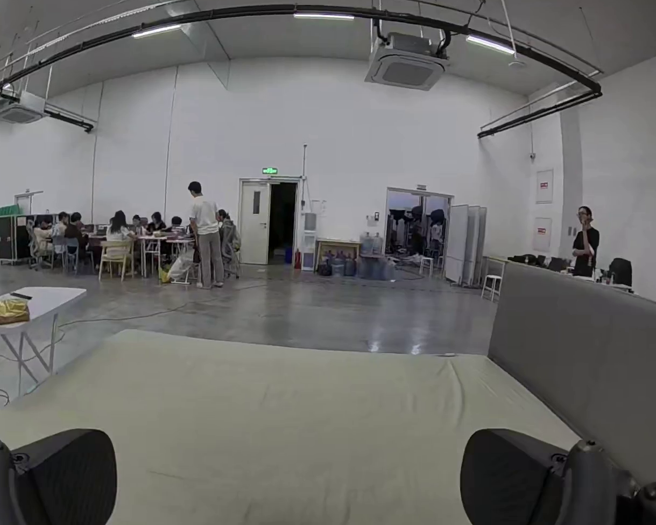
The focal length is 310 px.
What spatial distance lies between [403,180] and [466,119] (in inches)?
93.86

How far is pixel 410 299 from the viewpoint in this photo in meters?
4.961

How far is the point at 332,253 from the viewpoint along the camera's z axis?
658.3cm

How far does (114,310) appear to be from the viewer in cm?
293.4

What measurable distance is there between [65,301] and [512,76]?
343.66 inches

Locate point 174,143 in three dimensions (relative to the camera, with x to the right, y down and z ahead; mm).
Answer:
(-3562, -2919, 6352)

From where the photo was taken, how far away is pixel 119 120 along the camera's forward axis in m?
6.147

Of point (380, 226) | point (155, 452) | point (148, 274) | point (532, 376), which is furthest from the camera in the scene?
point (380, 226)

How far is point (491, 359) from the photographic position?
4.635 ft

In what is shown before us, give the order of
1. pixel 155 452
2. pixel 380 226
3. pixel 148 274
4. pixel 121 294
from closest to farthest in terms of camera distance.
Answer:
1. pixel 155 452
2. pixel 121 294
3. pixel 148 274
4. pixel 380 226

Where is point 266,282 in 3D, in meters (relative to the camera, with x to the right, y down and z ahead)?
(-1.054, 0.350, 5.190)

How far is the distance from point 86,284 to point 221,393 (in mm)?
4544

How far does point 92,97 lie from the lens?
5.971m

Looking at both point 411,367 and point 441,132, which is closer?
point 411,367

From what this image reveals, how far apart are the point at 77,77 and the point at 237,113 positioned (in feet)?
15.751

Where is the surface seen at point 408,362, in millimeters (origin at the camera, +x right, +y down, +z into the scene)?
(383, 456, 1348)

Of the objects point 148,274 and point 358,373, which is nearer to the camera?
point 358,373

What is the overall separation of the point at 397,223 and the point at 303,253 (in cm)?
240.7

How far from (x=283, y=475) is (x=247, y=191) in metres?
6.632

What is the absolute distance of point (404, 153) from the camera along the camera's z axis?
6.730 metres

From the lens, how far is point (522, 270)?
1264mm

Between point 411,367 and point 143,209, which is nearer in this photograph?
point 411,367

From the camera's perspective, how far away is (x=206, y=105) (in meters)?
6.295
